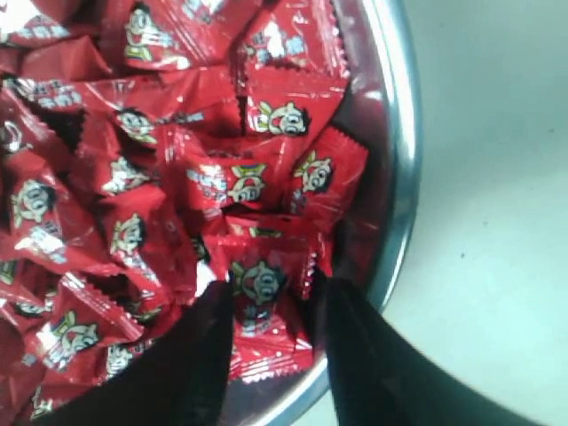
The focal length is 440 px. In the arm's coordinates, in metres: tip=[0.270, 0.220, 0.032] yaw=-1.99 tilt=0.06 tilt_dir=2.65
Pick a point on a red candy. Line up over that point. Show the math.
Red candy: at (328, 172)
Where the gripper would land: (280, 289)
Offset right in the picture: about 0.014 m
Offset up in the picture: about 0.029 m
Picture right, in the arm's axes = (cos(yaw), sin(yaw)) = (cos(-1.99), sin(-1.99)) = (-0.407, -0.913)
Picture up, in the arm's axes = (-sin(yaw), cos(yaw)) = (0.913, -0.407)
Move = offset right * picture right + offset up * picture up = 0.014 * (-0.407, -0.913) + 0.029 * (0.913, -0.407) = (0.021, -0.025) m
Goal = tip + move = (0.270, 0.220) + (0.021, -0.025) = (0.291, 0.195) m
Length of the move = sqrt(0.021^2 + (-0.025)^2) = 0.033 m
Lined up before the move (within 0.02 m)? 0.033 >= 0.02, so no
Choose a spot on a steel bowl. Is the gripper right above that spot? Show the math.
Steel bowl: at (379, 110)
Where the gripper would land: (280, 289)
Offset right in the picture: about 0.026 m
Offset up in the picture: about 0.051 m
Picture right, in the arm's axes = (cos(yaw), sin(yaw)) = (cos(-1.99), sin(-1.99)) = (-0.407, -0.913)
Picture up, in the arm's axes = (-sin(yaw), cos(yaw)) = (0.913, -0.407)
Move = offset right * picture right + offset up * picture up = 0.026 * (-0.407, -0.913) + 0.051 * (0.913, -0.407) = (0.036, -0.044) m
Goal = tip + move = (0.270, 0.220) + (0.036, -0.044) = (0.306, 0.176) m
Length of the move = sqrt(0.036^2 + (-0.044)^2) = 0.057 m
Lined up (within 0.02 m)? 0.057 >= 0.02, so no
